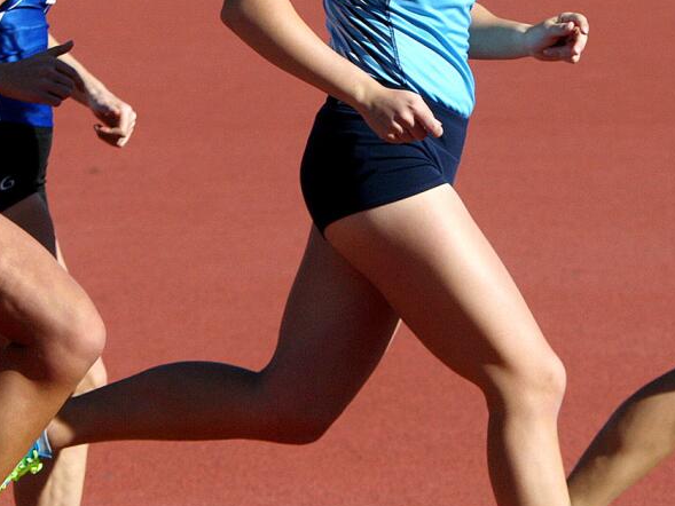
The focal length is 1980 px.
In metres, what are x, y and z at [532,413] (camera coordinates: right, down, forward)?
(0.34, 0.28, 3.50)

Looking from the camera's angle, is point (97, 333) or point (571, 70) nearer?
point (97, 333)

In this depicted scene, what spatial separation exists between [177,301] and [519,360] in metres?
2.65

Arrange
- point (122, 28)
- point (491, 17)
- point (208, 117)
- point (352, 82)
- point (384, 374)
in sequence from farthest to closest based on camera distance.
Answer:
point (122, 28)
point (208, 117)
point (384, 374)
point (491, 17)
point (352, 82)

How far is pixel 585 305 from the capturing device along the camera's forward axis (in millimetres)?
5897

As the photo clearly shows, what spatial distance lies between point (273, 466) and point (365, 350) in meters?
1.14

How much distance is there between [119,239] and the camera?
6.58m

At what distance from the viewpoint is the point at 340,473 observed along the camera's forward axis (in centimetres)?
475

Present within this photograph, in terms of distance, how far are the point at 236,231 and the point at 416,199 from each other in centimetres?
321

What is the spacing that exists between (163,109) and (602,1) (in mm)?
2976

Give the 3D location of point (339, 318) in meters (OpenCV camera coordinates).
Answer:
(0.00, 0.12, 3.71)

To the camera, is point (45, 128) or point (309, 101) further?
point (309, 101)

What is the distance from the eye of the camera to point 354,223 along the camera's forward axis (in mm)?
3504

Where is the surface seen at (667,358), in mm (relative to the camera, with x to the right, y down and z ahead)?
(912, 292, 5480)

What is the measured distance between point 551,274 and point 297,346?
2.57 metres

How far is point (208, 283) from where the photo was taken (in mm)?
6152

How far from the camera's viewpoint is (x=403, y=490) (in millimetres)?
4653

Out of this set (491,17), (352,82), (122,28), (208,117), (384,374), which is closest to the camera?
(352,82)

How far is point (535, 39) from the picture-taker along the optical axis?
150 inches

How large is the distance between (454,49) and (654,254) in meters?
2.85

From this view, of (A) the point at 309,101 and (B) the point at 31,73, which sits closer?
(B) the point at 31,73

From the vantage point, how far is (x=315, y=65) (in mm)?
3366

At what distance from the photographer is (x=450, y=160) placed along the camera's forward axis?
11.8ft
